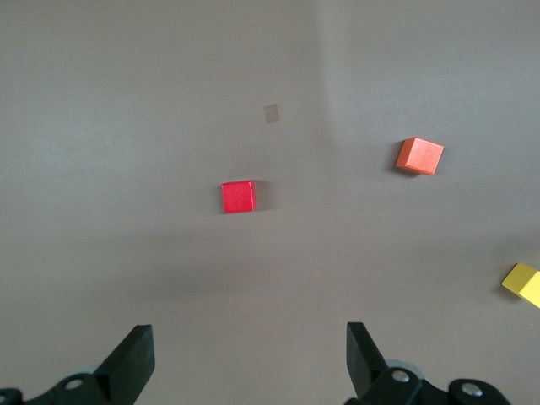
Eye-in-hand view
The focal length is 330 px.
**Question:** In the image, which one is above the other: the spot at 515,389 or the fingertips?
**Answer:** The fingertips appear above the spot at 515,389 in the image.

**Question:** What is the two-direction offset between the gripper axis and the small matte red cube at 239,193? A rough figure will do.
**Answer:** To face the small matte red cube at 239,193 head-on, the hand should translate 0.05 metres to the left and 0.05 metres up.

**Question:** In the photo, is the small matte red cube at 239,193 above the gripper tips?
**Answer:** Yes.

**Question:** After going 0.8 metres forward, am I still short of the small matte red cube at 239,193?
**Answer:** no

